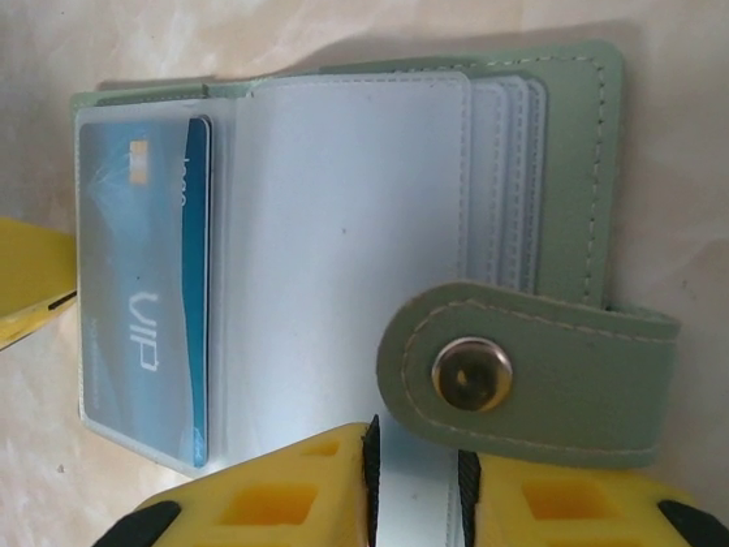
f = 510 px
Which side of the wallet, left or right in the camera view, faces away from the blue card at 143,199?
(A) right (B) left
(A) right
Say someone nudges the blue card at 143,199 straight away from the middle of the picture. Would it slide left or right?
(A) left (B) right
(A) left
